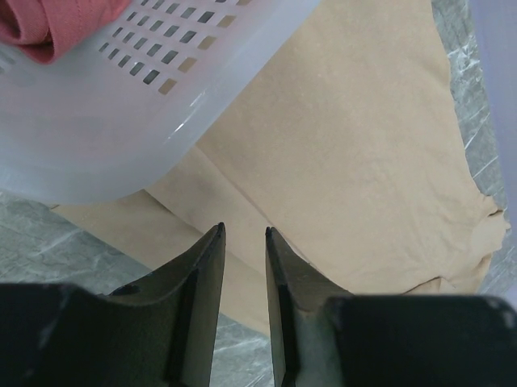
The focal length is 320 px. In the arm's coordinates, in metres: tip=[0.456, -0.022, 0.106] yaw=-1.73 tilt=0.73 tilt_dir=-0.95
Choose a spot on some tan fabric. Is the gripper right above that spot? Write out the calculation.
Tan fabric: at (336, 151)
Going straight down, the gripper lands at: (179, 177)
Offset right in the image ≈ 0.146 m
Offset up in the image ≈ 0.000 m
Image right, in the arm's axes = (cos(yaw), sin(yaw)) = (cos(-1.73), sin(-1.73)) = (-0.159, -0.987)
Image up, in the arm's axes = (-sin(yaw), cos(yaw)) = (0.987, -0.159)
Move = offset right · image right + offset up · image up = 0.146 · (-0.159, -0.987) + 0.000 · (0.987, -0.159) = (-0.023, -0.144) m
Goal = tip + move = (0.456, -0.022) + (-0.023, -0.144) = (0.433, -0.166) m
Length of the move = √((-0.023)² + (-0.144)²) = 0.146 m
Lined up (within 0.02 m)? 0.146 ≥ 0.02, so no
